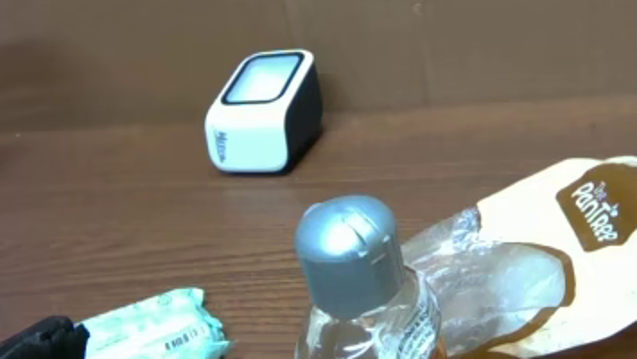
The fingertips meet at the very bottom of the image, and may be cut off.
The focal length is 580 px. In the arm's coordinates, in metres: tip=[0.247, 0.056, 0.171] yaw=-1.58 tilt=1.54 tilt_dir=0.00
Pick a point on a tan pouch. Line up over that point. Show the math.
Tan pouch: pixel (609, 246)
Going straight down, the gripper lands: below the image
Offset right in the image ~ 0.085 m
Offset up in the image ~ 0.154 m
Image right, in the arm's axes = (cos(yaw), sin(yaw)) = (cos(-1.58), sin(-1.58)) = (-0.009, -1.000)
Image up, in the arm's axes = (-sin(yaw), cos(yaw)) = (1.000, -0.009)
Move = offset right * image right + offset up * image up = 0.085 * (-0.009, -1.000) + 0.154 * (1.000, -0.009) = (0.153, -0.086) m
Target = tip + move = (0.247, 0.056) + (0.153, -0.086) = (0.400, -0.030) m
Length of the move = sqrt(0.153**2 + (-0.086)**2) = 0.176 m
Lined up before moving (within 0.02 m)? 0.176 >= 0.02, so no
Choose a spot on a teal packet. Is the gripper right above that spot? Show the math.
Teal packet: pixel (153, 347)
Going straight down, the gripper lands: below the image
Offset right in the image ~ -0.173 m
Offset up in the image ~ 0.180 m
Image right, in the arm's axes = (cos(yaw), sin(yaw)) = (cos(-1.58), sin(-1.58)) = (-0.009, -1.000)
Image up, in the arm's axes = (-sin(yaw), cos(yaw)) = (1.000, -0.009)
Move = offset right * image right + offset up * image up = -0.173 * (-0.009, -1.000) + 0.180 * (1.000, -0.009) = (0.182, 0.171) m
Target = tip + move = (0.247, 0.056) + (0.182, 0.171) = (0.429, 0.227) m
Length of the move = sqrt(0.182**2 + 0.171**2) = 0.250 m
Lined up (within 0.02 m)? 0.250 >= 0.02, so no
